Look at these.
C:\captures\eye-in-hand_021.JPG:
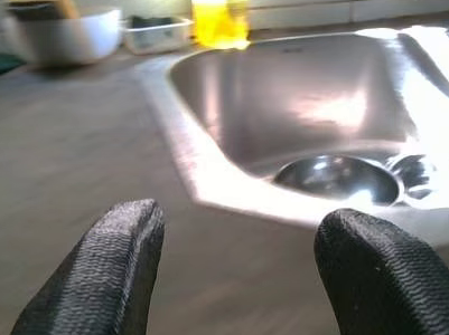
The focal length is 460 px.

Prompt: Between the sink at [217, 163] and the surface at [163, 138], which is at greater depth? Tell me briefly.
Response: The surface at [163, 138] is the more distant one.

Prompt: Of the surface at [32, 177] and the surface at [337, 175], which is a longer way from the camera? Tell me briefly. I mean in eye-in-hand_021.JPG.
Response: Farther: the surface at [337, 175]

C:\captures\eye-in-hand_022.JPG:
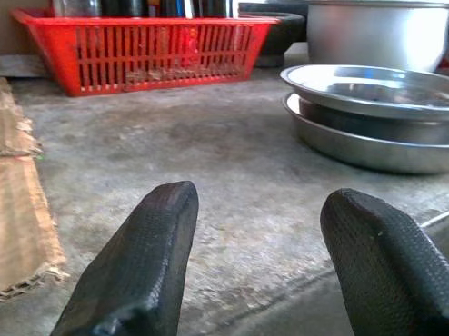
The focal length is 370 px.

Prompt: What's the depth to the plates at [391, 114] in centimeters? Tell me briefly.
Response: Its depth is about 22.6 cm.

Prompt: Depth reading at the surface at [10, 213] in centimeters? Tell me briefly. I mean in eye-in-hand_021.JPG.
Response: The camera is 23.0 cm from the surface at [10, 213].

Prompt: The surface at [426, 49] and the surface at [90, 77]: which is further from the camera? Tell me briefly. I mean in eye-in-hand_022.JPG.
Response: The surface at [426, 49] is farther.

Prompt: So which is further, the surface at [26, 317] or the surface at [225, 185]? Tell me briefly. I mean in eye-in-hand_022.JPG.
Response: The surface at [225, 185] is further away.

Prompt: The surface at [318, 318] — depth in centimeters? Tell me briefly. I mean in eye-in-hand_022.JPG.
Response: Approximately 17.0 cm.

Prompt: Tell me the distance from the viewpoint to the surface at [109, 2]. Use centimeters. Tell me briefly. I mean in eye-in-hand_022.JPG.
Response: Close to 42.0 cm.

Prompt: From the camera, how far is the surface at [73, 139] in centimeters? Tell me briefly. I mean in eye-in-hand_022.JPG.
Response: I'd say 29.4 cm.

